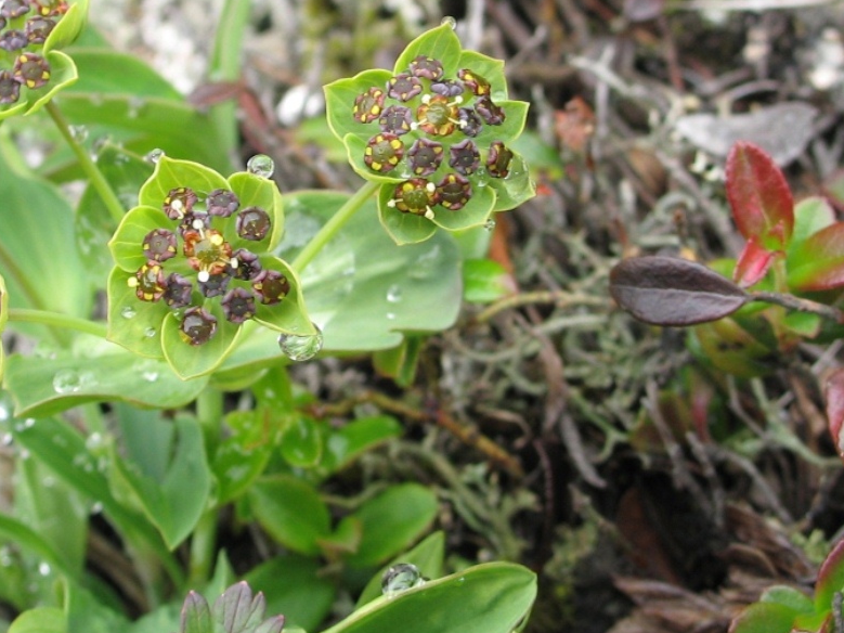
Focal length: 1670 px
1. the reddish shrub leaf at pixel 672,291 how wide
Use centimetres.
about 0.5 cm
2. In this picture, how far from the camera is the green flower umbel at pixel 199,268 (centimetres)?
about 11.4 cm
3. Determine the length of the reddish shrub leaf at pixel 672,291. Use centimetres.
about 1.0 cm
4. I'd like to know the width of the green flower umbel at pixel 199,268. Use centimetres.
about 1.4 cm
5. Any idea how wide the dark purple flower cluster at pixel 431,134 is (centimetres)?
about 1.0 cm
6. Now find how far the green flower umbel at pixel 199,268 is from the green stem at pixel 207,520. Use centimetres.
about 3.3 cm
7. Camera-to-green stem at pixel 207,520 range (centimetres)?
about 14.0 cm
